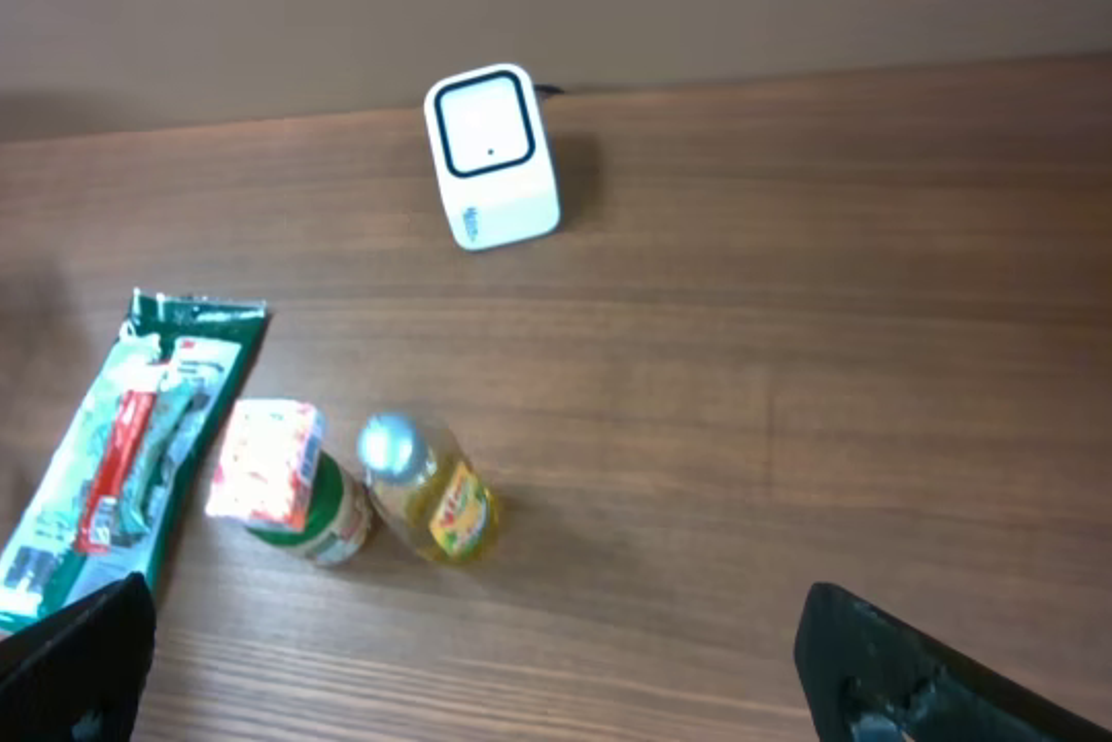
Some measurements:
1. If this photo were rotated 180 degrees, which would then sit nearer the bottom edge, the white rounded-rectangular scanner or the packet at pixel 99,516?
The white rounded-rectangular scanner.
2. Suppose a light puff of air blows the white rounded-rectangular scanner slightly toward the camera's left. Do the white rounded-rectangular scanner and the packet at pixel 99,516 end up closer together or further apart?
Closer together.
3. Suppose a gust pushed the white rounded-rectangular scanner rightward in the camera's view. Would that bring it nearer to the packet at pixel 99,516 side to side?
No.
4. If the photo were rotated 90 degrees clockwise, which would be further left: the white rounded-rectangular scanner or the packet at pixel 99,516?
The packet.
